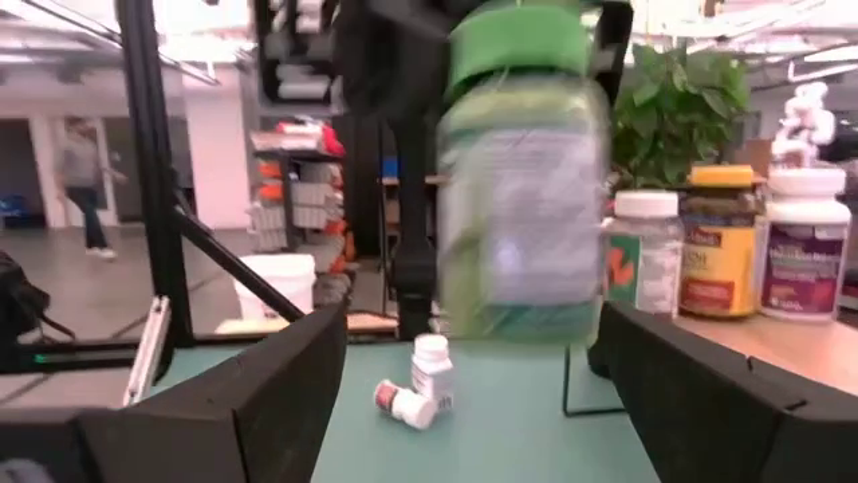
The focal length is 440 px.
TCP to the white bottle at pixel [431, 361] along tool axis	321 millimeters.
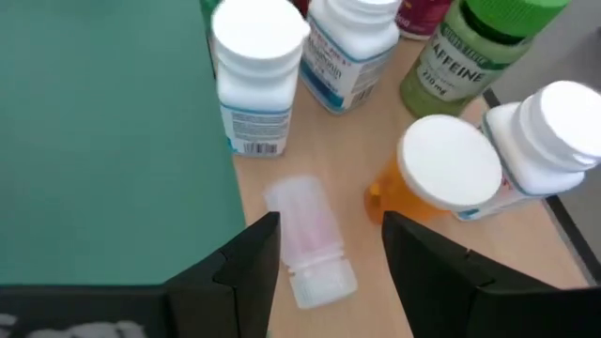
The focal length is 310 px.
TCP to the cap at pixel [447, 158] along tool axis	29 millimeters.
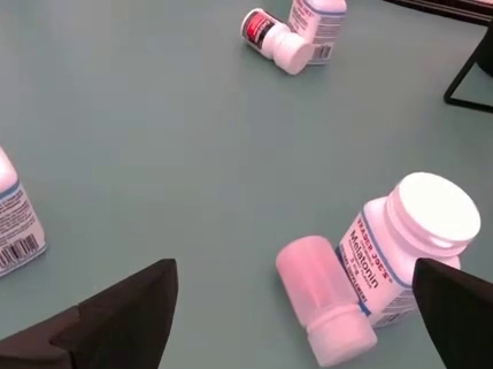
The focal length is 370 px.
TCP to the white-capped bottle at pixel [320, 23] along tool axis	283 millimeters.
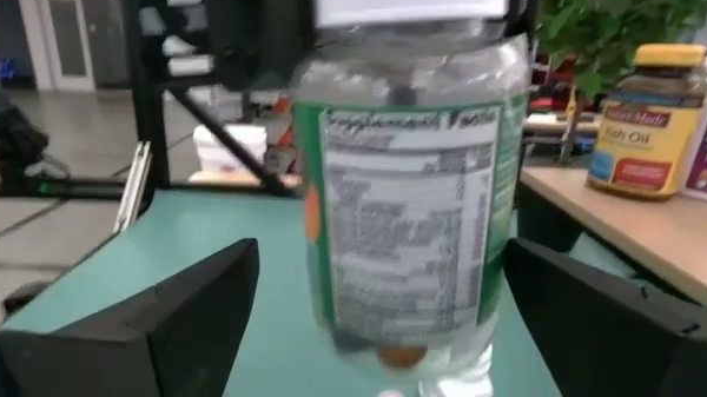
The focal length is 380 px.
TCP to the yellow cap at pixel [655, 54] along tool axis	260 millimeters.
